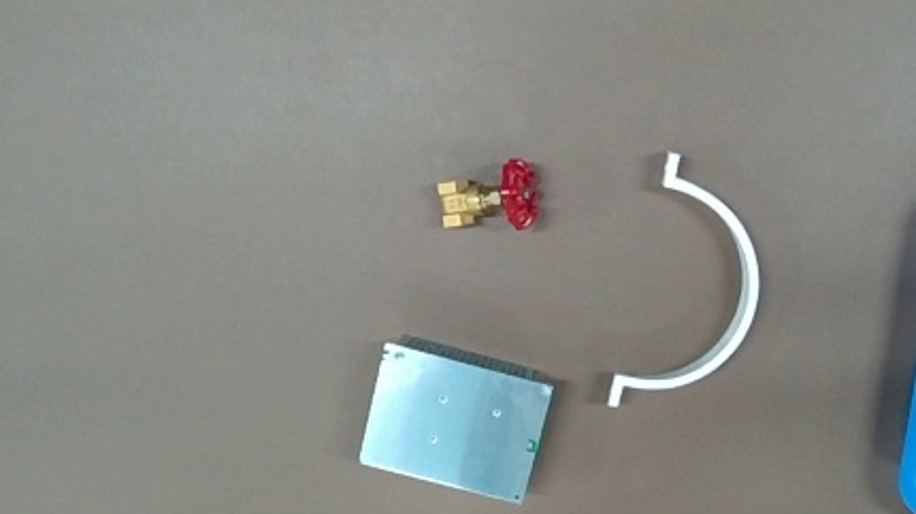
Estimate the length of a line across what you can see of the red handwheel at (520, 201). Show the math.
Actual span ≈ 4.9 cm
Edges: (520, 161), (520, 229)
Apparent span = 229 − 161 = 68 px
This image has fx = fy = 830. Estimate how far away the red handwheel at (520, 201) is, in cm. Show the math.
Depth = focal length × actual span / apparent span = 830 × 4.9 / 68 = 59.8 cm
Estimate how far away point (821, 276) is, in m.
0.642
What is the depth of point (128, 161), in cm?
63.5
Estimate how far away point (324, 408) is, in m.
0.664
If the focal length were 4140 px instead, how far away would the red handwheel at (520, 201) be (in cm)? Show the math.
Depth = focal length × actual span / apparent span = 4140 × 4.9 / 68 = 298.3 cm
